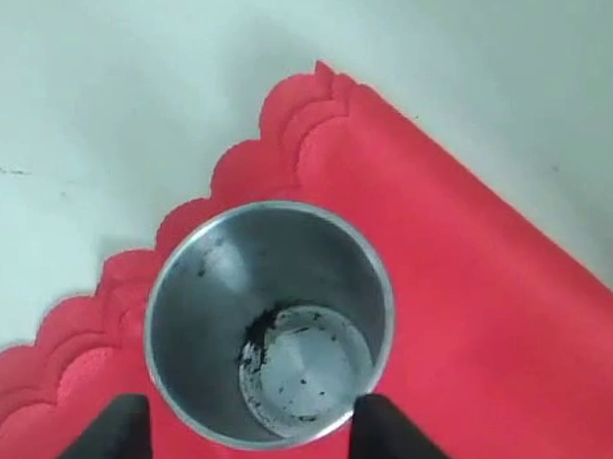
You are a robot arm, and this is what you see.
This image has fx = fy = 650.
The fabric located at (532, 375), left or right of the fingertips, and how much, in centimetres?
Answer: Best guess: 10.2cm right.
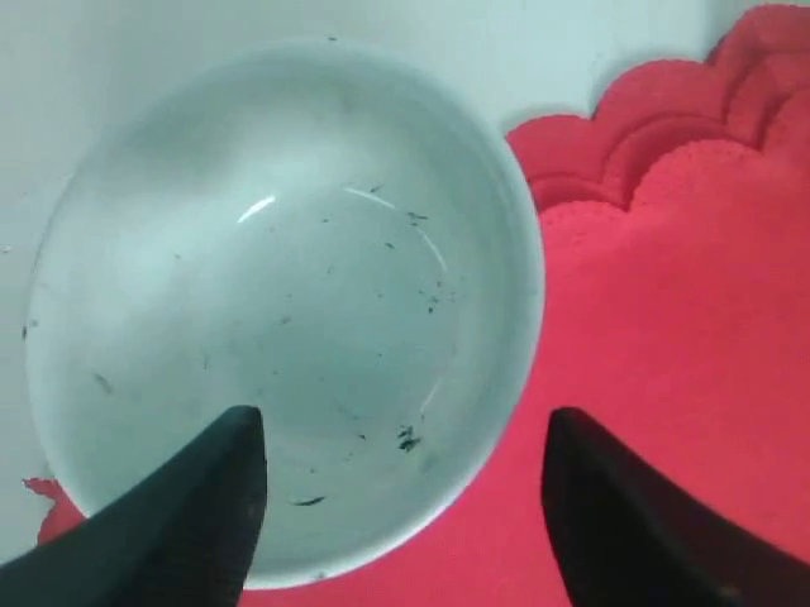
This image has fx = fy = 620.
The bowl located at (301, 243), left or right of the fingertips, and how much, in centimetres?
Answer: Best guess: 3.2cm left.
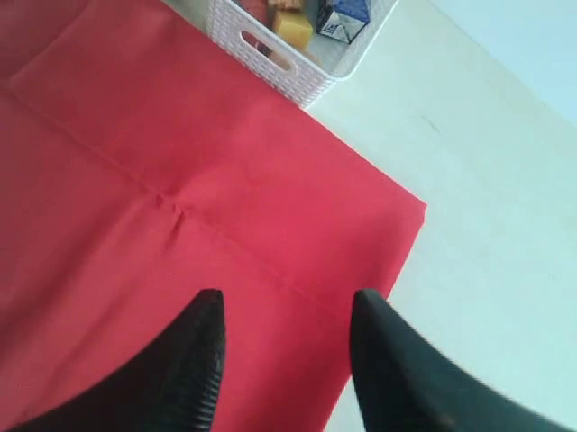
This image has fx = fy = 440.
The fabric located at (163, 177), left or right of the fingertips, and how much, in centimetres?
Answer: Best guess: 10.8cm left.
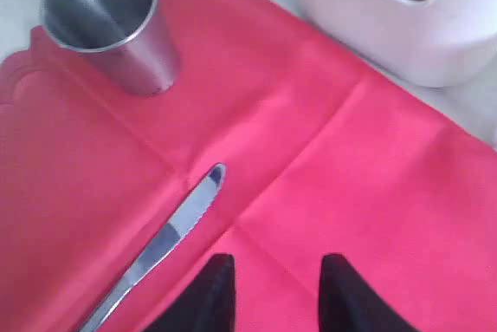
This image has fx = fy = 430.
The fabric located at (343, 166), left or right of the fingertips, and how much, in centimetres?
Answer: Best guess: 4.8cm right.
